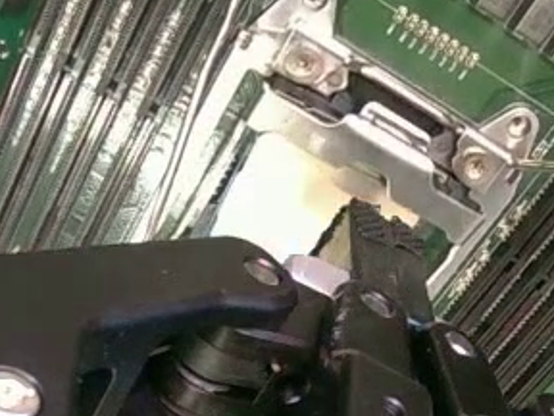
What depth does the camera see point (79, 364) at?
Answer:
Around 7.8 cm.
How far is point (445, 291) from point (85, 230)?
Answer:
Estimated: 9.3 cm.
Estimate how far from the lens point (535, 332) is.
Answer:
That's 20.2 cm.
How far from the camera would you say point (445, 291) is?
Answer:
Roughly 19.8 cm from the viewpoint.
